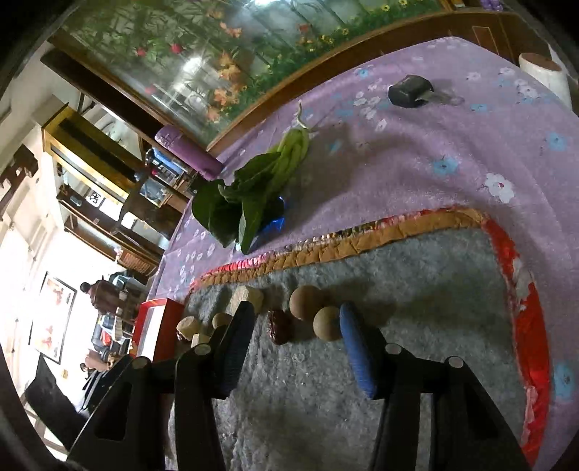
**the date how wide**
1.9cm wide.

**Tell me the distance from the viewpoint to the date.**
The camera is 16.0cm from the date.

